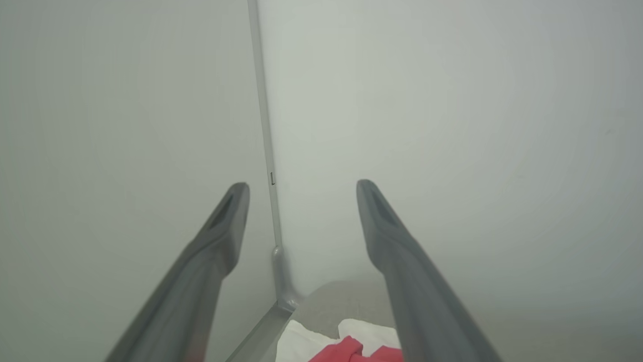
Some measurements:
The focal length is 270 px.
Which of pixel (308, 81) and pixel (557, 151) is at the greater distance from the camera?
pixel (308, 81)
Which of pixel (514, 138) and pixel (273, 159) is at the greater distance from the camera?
pixel (273, 159)
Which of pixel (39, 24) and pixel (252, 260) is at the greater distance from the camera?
pixel (252, 260)
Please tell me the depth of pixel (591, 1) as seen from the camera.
38.5 cm
